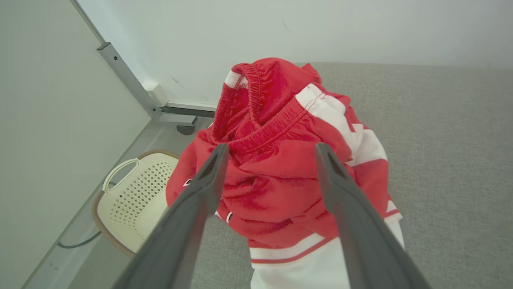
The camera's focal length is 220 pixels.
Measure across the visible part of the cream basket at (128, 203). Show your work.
Actual span ~ 25.3 cm
Edge pixels: (107, 236), (163, 150)
Span in pixels = sqrt((163 - 107)**2 + (236 - 150)**2) = 103 px
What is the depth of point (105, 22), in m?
0.66
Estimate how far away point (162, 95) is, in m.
0.87
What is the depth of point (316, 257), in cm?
17.8
